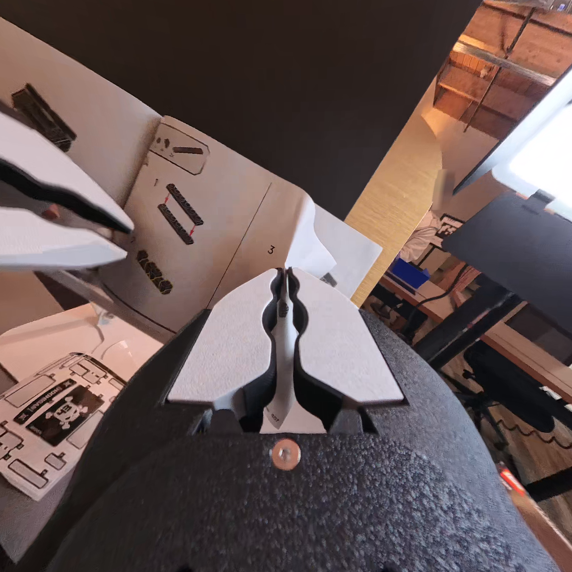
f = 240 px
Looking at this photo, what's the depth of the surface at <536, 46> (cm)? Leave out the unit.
278.1
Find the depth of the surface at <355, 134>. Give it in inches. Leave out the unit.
6.4
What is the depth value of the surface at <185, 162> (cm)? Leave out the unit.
15.5
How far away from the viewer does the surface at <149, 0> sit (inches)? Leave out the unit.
6.0
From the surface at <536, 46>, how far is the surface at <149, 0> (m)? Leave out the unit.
4.750
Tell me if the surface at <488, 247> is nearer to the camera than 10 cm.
no
